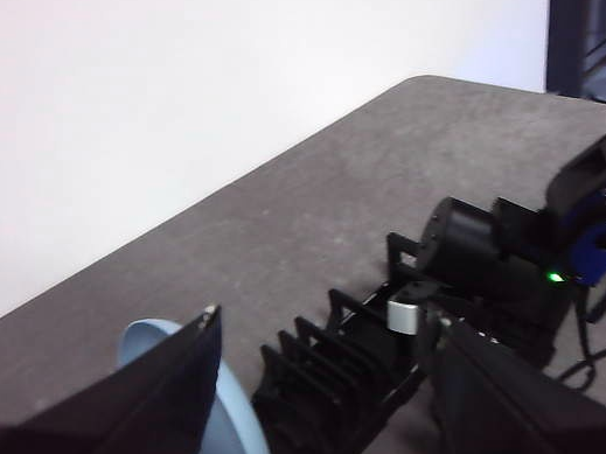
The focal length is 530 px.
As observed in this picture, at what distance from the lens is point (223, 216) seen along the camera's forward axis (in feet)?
2.838

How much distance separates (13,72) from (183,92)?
0.780 ft

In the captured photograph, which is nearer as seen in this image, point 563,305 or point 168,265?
point 563,305

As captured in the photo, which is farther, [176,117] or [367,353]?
[176,117]

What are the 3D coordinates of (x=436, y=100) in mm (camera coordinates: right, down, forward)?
(272, -258, 1070)

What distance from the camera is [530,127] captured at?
913 mm

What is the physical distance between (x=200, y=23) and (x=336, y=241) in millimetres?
399

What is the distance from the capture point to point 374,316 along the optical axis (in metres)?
0.532

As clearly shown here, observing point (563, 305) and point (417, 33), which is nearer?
point (563, 305)

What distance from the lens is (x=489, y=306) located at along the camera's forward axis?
0.419 m

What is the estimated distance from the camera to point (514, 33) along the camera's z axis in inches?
57.01

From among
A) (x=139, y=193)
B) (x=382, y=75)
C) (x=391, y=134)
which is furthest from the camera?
(x=382, y=75)

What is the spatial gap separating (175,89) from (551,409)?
0.822m

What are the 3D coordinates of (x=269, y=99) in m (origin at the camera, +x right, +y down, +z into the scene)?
(-0.061, -0.230, 0.955)

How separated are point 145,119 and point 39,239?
22.9 centimetres

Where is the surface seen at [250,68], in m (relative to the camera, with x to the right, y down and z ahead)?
(-0.090, -0.272, 0.908)

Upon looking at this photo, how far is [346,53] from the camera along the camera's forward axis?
104.4 cm

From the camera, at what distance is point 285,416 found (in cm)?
51.8

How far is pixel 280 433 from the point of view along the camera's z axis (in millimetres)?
513

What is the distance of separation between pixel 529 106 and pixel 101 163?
75.4 cm

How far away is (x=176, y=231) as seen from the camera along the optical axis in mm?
855

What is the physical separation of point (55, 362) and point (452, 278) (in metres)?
0.503

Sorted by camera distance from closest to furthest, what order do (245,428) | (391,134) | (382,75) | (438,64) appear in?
(245,428)
(391,134)
(382,75)
(438,64)
